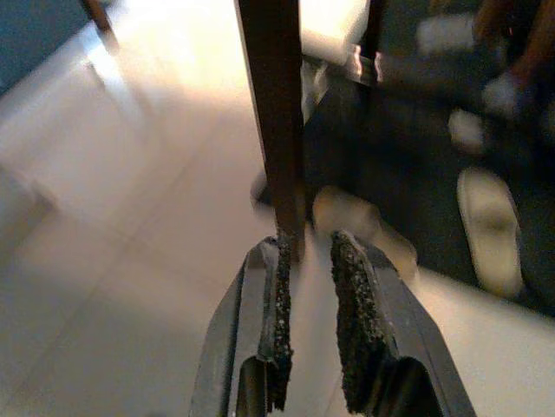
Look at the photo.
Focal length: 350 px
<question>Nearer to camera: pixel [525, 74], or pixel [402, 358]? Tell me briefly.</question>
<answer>Between pixel [525, 74] and pixel [402, 358], the one closer to the camera is pixel [402, 358].</answer>
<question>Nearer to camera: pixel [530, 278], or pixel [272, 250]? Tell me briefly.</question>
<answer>Between pixel [530, 278] and pixel [272, 250], the one closer to the camera is pixel [272, 250].</answer>
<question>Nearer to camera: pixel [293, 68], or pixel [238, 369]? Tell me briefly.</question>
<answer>Between pixel [293, 68] and pixel [238, 369], the one closer to the camera is pixel [238, 369].</answer>
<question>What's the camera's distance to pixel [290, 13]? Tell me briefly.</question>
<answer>Relative to the camera, pixel [290, 13] sits at a depth of 12.1 inches.</answer>
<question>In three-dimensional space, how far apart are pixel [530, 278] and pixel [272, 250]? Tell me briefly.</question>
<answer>In the real scene, pixel [530, 278] and pixel [272, 250] are separated by 32.1 inches, point to point.</answer>
